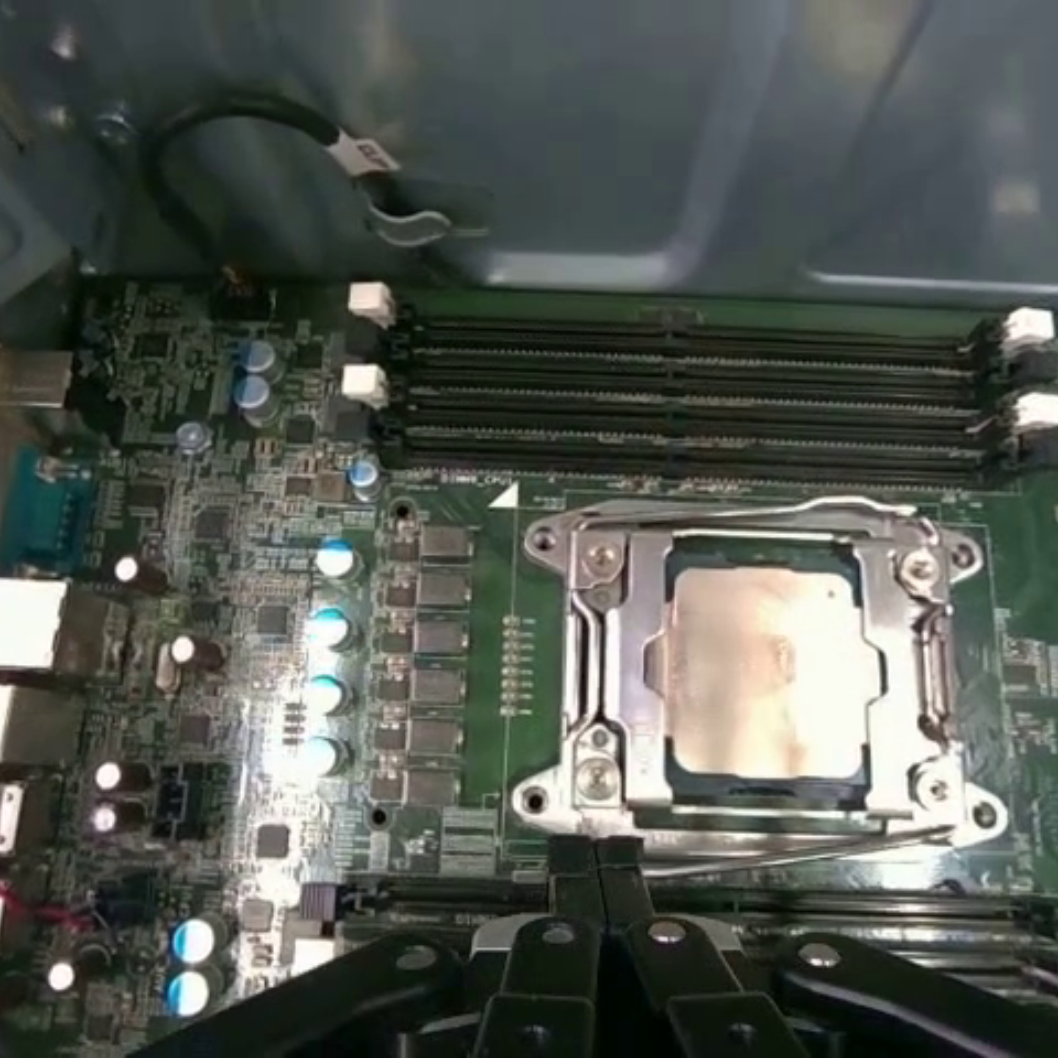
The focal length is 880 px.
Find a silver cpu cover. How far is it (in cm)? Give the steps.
Location: (770, 677)
Edge pixels: (756, 508), (759, 852)
Size in pixels = sqrt((759 - 756)^2 + (852 - 508)^2) = 344 px
Actual size ≈ 7.3 cm
Depth = focal length * actual size / size in pixels = 880 * 7.3 / 344 = 18.7 cm
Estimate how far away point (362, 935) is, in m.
0.163
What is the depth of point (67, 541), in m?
0.190
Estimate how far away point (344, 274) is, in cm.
21.0
